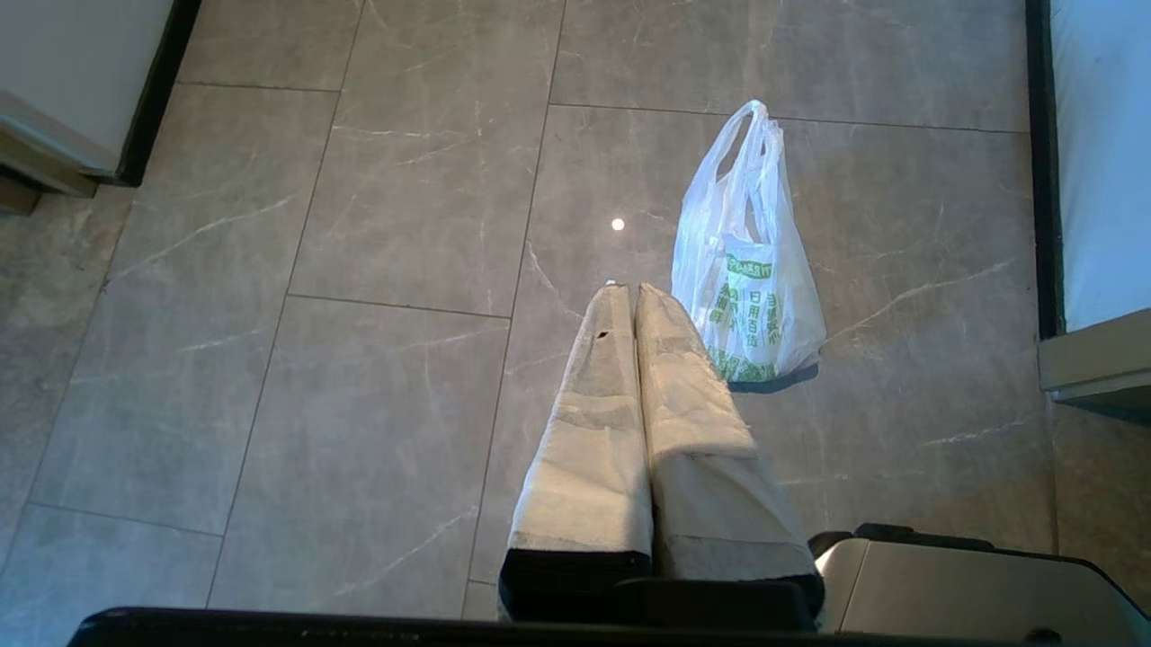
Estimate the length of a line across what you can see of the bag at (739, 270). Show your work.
Physical size ≈ 33.6 cm
Edge pixels: (712, 145), (764, 381)
Size in pixels = √((764 − 712)² + (381 − 145)²) = 242 px
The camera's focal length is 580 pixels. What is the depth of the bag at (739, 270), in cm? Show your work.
Depth = focal length × physical size / size in pixels = 580 × 33.6 / 242 = 80.5 cm
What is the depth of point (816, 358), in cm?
89.6
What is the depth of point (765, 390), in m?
0.895
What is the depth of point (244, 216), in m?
1.056
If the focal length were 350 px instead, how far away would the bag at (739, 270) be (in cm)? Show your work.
Depth = focal length × physical size / size in pixels = 350 × 33.6 / 242 = 48.6 cm
